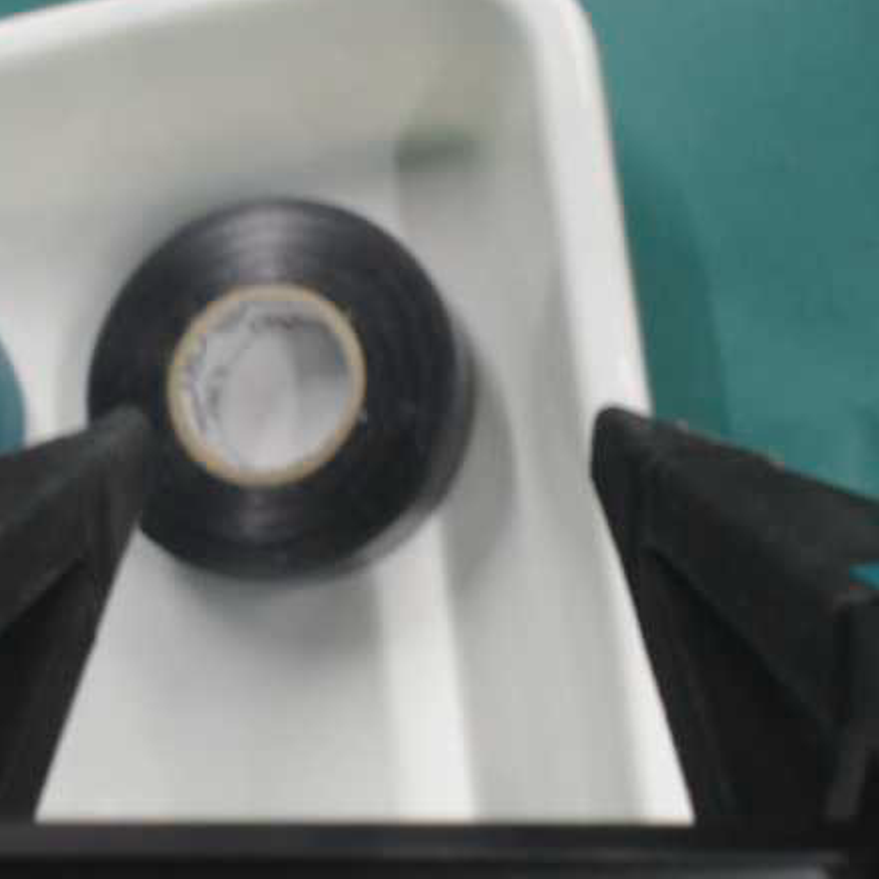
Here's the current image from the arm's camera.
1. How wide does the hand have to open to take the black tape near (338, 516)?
0.05 metres.
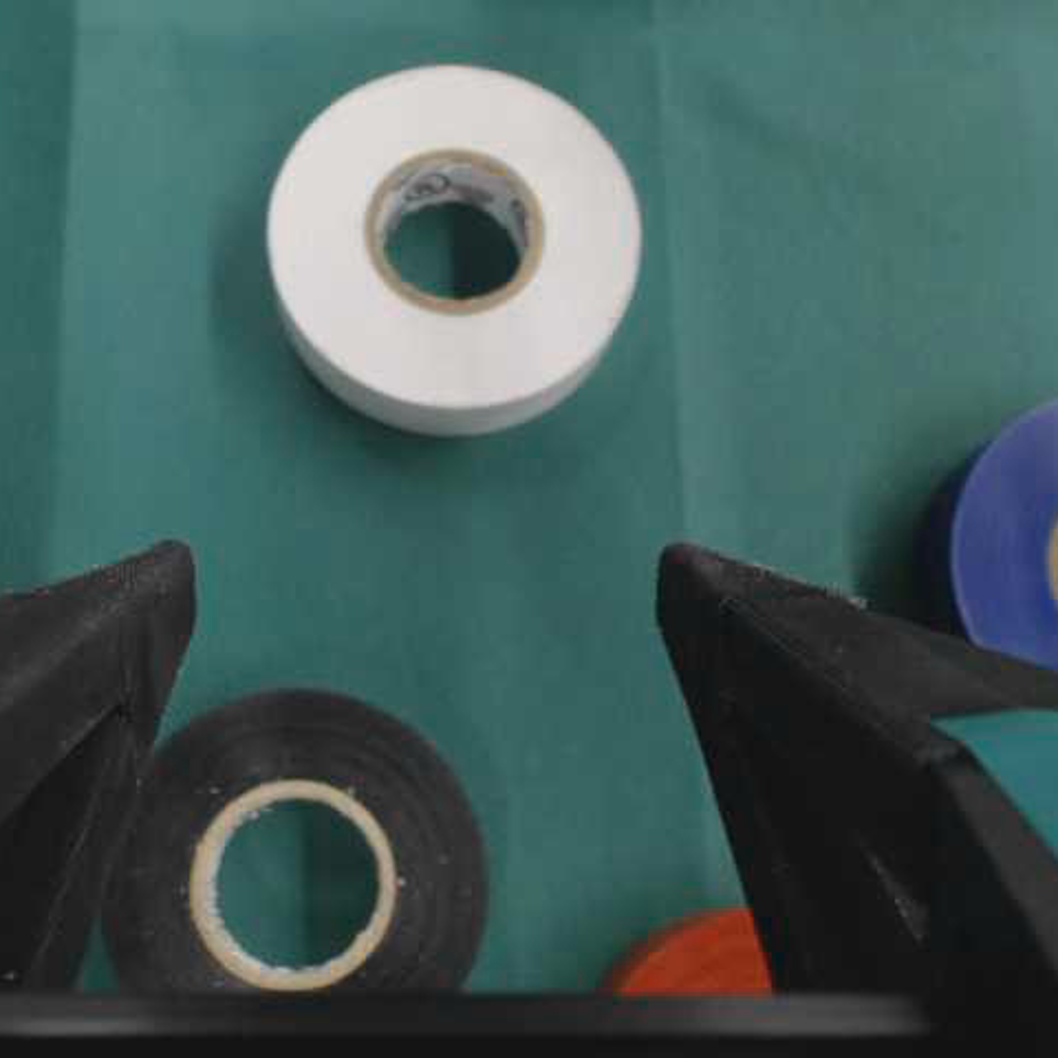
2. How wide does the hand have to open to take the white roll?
0.07 metres.
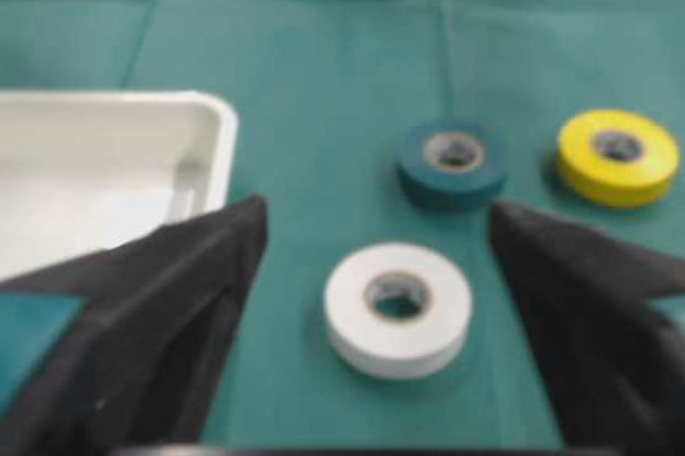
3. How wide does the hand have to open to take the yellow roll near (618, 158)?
0.07 metres.
